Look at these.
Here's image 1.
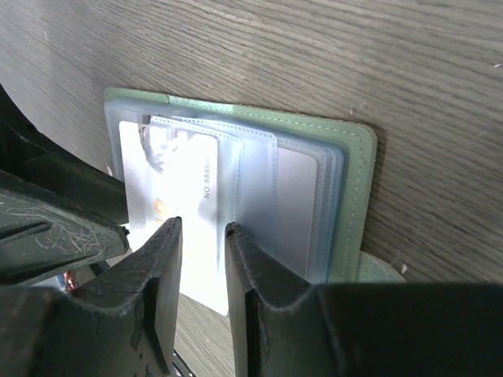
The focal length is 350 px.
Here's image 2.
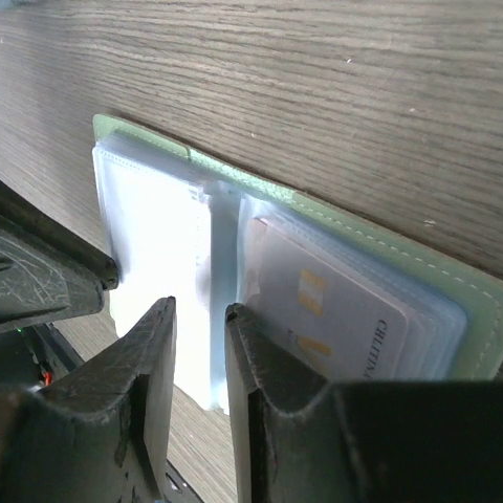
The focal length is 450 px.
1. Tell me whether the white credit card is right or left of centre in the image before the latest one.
left
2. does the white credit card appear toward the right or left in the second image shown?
right
